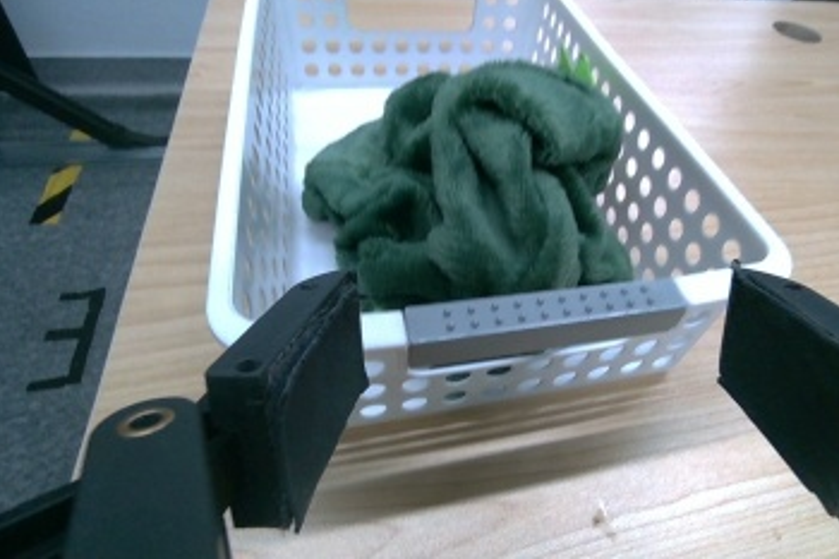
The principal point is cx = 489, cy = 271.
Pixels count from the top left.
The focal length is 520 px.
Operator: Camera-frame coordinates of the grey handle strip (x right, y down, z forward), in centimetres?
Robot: (1.5, 1.4, 14.0)
